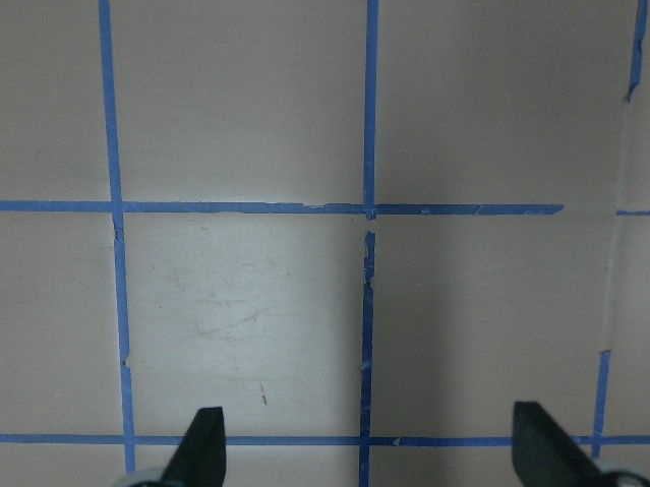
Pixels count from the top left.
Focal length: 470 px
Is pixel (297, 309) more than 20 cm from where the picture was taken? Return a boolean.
True
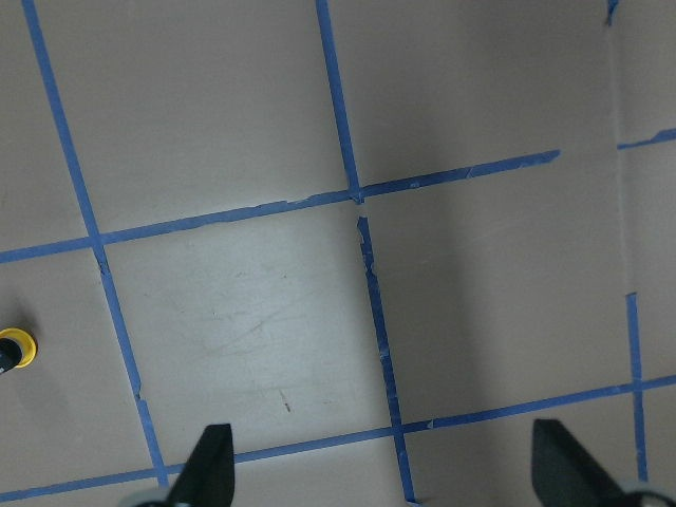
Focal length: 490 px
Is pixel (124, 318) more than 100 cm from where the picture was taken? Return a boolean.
False
